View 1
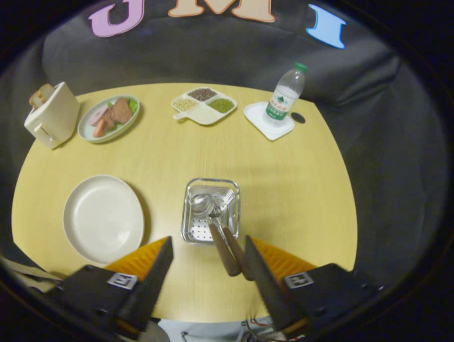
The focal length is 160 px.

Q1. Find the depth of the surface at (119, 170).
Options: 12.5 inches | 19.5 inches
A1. 12.5 inches

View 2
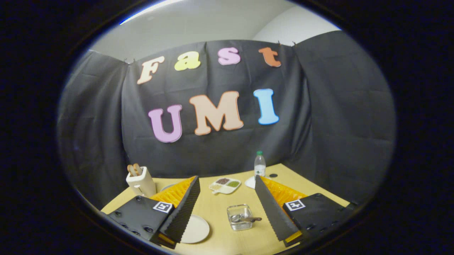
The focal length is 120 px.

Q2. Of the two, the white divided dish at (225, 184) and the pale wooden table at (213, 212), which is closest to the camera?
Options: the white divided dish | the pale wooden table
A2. the pale wooden table

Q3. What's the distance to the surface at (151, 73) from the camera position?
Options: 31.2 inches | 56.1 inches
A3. 31.2 inches

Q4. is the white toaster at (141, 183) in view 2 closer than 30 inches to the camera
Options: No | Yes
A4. Yes

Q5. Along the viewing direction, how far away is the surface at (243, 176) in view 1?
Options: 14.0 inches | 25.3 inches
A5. 14.0 inches

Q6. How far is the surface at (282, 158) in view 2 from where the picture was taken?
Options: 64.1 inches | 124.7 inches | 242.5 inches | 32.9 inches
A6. 32.9 inches

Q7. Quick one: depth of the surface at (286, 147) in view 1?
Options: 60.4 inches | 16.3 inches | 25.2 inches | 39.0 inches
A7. 16.3 inches

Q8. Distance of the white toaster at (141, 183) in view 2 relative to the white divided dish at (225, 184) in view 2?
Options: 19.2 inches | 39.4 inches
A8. 19.2 inches

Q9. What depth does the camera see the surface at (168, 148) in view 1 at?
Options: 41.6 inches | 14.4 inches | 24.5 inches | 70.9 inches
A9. 14.4 inches

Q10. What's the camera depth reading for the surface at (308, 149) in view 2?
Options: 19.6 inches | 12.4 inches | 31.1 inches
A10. 31.1 inches

